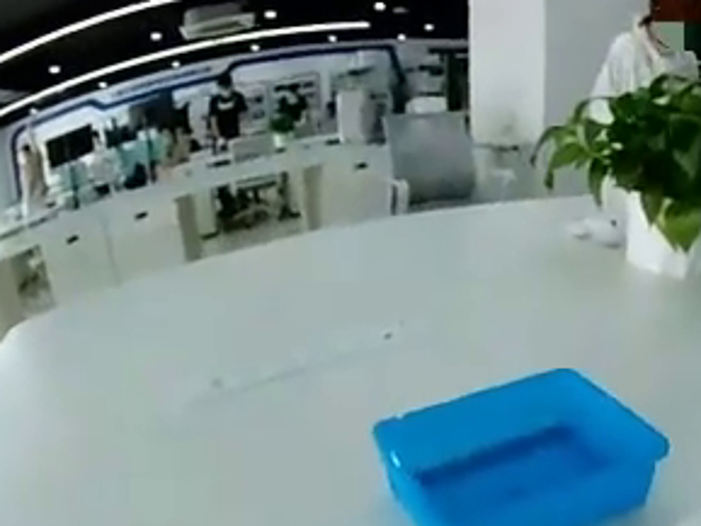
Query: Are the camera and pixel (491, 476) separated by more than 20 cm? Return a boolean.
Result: True
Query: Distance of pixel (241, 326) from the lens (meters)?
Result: Around 0.683 m.
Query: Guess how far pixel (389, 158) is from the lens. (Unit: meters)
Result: It's roughly 2.546 m from the lens.
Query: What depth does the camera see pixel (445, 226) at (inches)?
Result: It's about 40.5 in away.
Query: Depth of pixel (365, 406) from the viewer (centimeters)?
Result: 45.4 cm or so.
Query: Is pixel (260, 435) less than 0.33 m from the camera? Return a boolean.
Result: False
